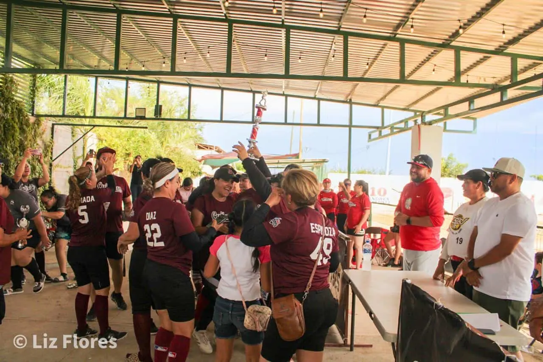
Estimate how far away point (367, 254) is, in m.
3.924
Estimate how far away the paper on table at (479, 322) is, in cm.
229.5
